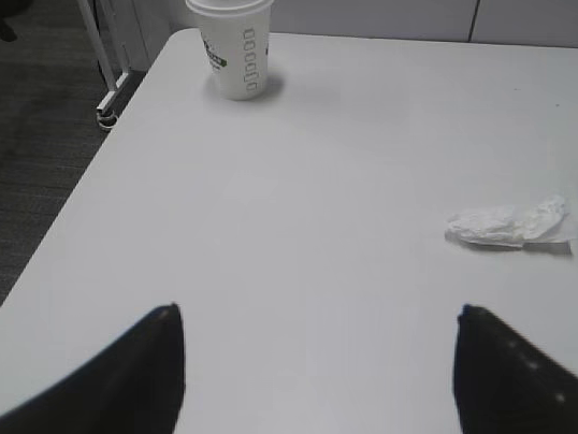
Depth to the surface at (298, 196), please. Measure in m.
0.492 metres
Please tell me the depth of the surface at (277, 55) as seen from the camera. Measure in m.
0.662 metres
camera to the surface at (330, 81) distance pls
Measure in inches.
24.5 inches
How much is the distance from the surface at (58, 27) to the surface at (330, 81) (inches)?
79.9 inches
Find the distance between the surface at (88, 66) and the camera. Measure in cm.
204.5 centimetres
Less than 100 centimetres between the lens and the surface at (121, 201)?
yes
